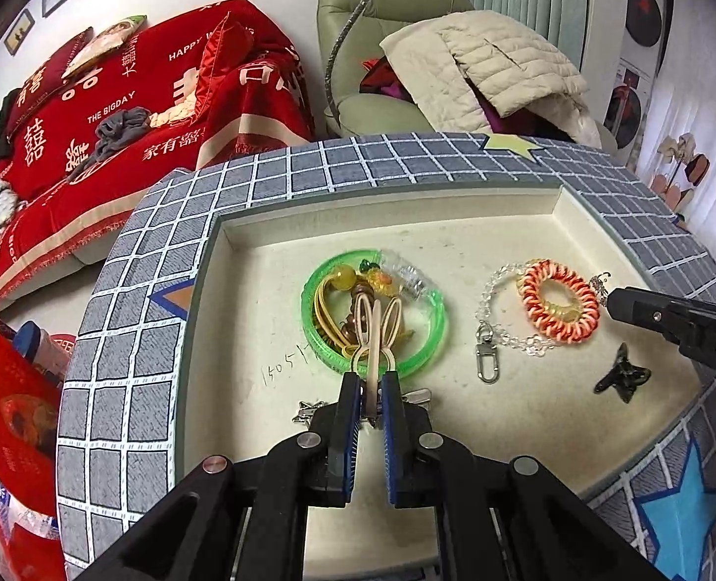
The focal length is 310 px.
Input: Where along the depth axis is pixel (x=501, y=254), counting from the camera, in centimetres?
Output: About 20.4 centimetres
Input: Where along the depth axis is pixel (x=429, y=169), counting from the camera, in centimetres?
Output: About 29.4 centimetres
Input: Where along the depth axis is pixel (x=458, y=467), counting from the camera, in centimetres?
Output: About 6.4 centimetres
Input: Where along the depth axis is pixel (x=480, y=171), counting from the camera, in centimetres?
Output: About 29.2 centimetres
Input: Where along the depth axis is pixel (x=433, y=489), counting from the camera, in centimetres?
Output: About 6.3 centimetres
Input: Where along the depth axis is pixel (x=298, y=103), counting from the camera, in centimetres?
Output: About 70.9 centimetres
